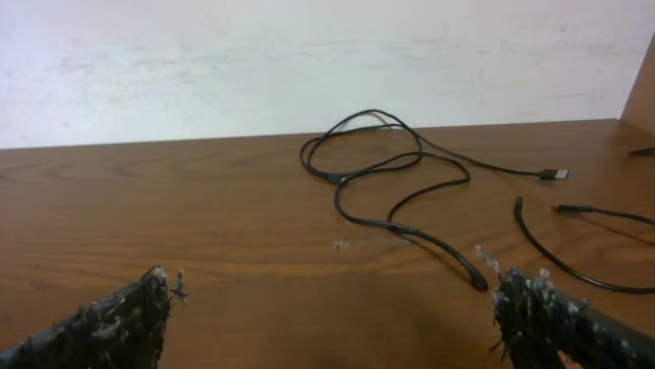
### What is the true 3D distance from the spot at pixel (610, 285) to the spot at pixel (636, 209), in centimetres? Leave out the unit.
15.7

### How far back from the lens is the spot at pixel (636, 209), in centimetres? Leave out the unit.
38.7

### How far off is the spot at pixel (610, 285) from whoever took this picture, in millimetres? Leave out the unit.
294

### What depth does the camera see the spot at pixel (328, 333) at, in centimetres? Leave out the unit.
26.8

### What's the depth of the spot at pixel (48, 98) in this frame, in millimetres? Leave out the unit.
575

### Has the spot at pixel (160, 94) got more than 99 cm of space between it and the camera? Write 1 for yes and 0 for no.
0

